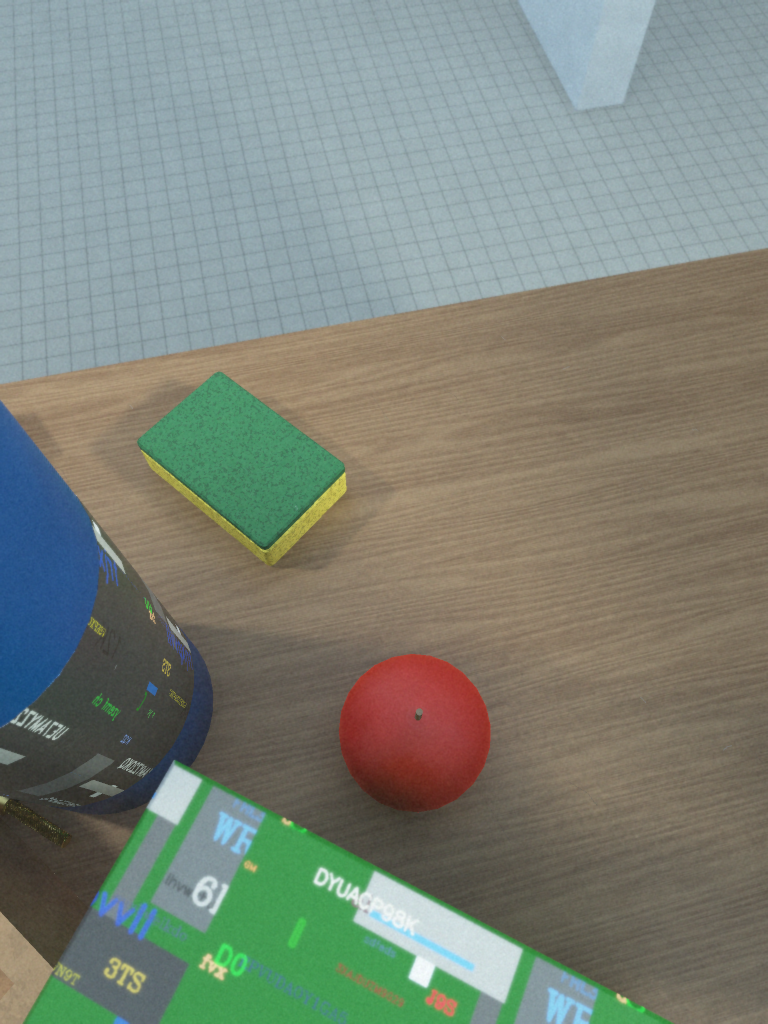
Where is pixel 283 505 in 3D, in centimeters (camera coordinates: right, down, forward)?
(-4.8, -0.3, 35.1)

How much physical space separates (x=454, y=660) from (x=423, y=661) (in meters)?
0.052

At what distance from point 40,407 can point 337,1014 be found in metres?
0.366

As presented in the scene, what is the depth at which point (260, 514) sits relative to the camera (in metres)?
0.349

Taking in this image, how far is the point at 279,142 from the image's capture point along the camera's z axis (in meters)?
1.460

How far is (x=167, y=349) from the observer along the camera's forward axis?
1232 millimetres

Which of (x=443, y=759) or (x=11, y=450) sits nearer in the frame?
(x=11, y=450)

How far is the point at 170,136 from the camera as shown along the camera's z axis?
1465mm

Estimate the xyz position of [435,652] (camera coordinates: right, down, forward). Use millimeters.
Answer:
(24, 66, 348)

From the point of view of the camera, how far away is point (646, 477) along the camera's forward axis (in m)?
0.390

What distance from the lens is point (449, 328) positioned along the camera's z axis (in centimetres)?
43.4

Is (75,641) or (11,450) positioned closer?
(11,450)

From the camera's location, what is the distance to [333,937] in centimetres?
12.5

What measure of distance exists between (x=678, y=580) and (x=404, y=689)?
0.535 feet

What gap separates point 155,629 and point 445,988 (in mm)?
159

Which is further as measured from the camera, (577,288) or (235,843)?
(577,288)

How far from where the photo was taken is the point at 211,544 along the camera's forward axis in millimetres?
371
